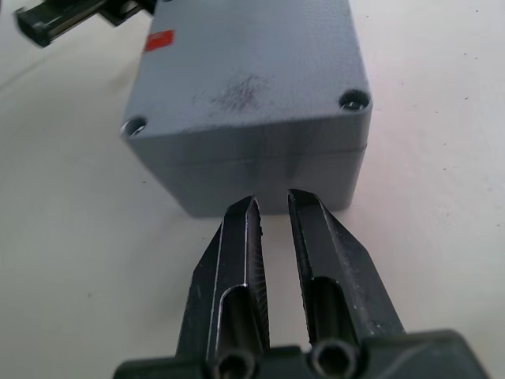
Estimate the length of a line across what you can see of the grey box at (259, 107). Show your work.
True size ≈ 7.1 cm
Edges: (127, 107), (371, 107)
Apparent size = 371 - 127 = 244 px
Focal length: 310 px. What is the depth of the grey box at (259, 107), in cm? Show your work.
Depth = focal length × true size / apparent size = 310 × 7.1 / 244 = 9.0 cm
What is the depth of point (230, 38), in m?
0.102
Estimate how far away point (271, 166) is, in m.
0.098
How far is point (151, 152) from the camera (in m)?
0.094
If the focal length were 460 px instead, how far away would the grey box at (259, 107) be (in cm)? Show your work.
Depth = focal length × true size / apparent size = 460 × 7.1 / 244 = 13.4 cm
